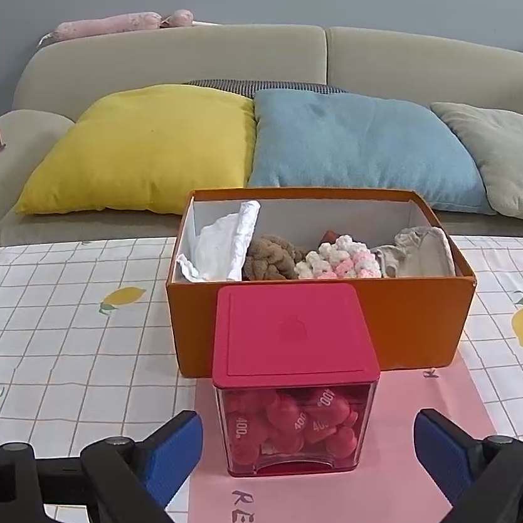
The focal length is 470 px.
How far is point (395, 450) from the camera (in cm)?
41.2
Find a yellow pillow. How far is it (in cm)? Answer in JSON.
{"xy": [137, 150], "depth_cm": 72.0}
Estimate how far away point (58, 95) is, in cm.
117.3
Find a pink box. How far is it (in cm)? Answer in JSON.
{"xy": [293, 357], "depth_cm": 33.8}
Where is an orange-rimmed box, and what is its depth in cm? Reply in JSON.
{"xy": [416, 320], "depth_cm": 45.0}
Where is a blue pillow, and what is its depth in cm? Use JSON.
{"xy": [338, 141], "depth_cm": 77.0}
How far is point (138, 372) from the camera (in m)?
0.47
